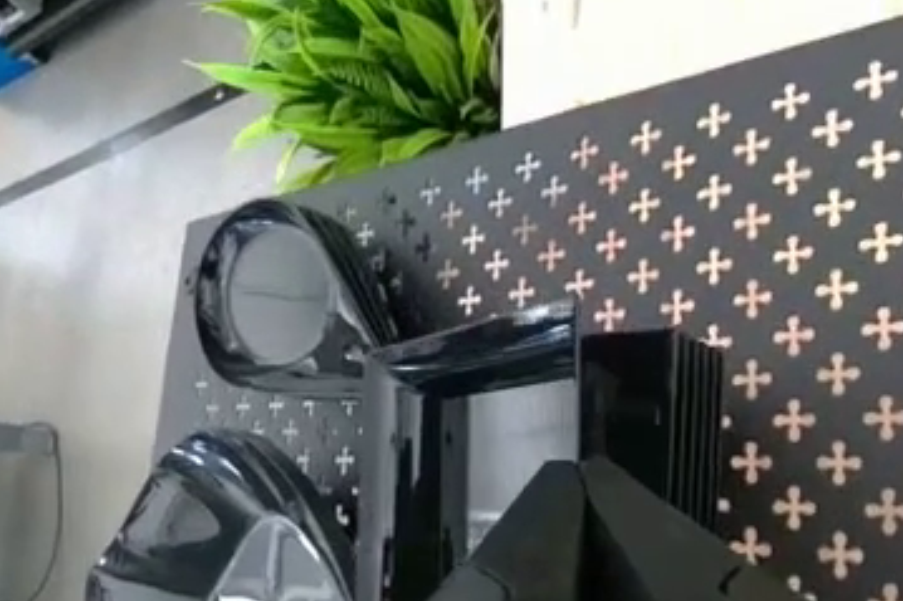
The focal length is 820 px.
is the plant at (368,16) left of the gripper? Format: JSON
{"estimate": true}
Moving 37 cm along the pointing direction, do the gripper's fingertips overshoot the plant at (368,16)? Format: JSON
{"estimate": true}
